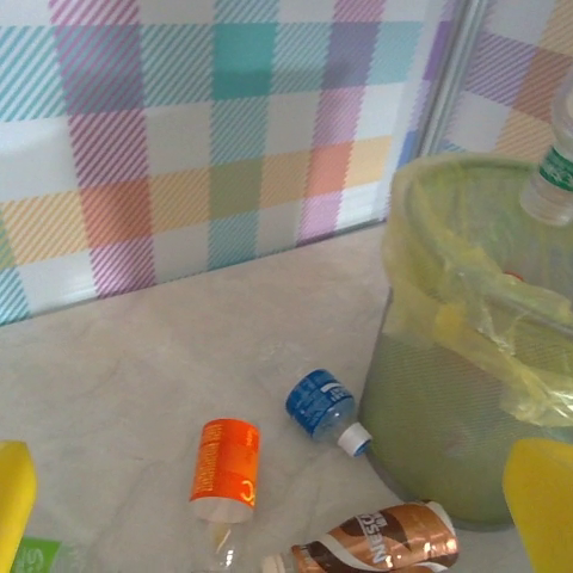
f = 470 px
range to the blue bottle at (320, 404) (metres) = 0.484
the blue bottle at (320, 404) sideways distance from gripper (metres; use signs: + is right) = 0.057
fingertip plane to the brown bottle at (373, 540) (metres) = 0.185
tool-frame up/down offset to the brown bottle at (373, 540) (metres; positive means up) = -0.282
end effector to the orange bottle at (226, 463) axial (metres) = 0.239
the bin at (429, 430) ahead of fingertips along the gripper's pointing direction (metres) = 0.236
